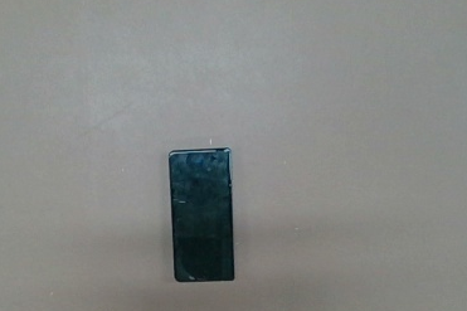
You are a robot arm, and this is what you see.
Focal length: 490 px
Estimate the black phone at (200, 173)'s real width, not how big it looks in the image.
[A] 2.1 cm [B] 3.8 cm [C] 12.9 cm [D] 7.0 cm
[D]
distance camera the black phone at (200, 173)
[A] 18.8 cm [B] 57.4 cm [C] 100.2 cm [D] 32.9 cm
[B]
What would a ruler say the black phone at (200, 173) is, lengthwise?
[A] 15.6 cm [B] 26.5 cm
[A]
